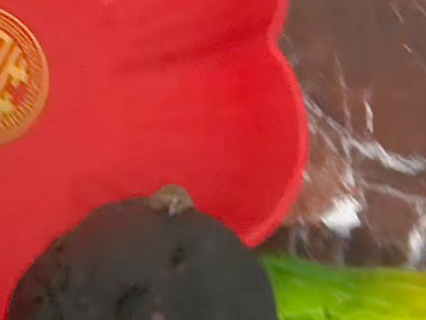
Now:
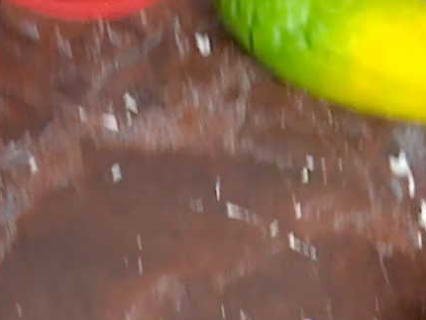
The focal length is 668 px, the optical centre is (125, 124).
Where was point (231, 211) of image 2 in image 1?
out of view
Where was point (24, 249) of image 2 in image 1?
out of view
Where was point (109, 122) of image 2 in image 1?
out of view
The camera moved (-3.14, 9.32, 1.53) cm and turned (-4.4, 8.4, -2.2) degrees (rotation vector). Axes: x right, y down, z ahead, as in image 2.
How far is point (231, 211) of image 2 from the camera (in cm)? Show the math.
Match in image 1: out of view, so can't triangulate
Depth ≈ 25.6 cm
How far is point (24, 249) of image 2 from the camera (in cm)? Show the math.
Match in image 1: out of view, so can't triangulate
Depth ≈ 21.9 cm
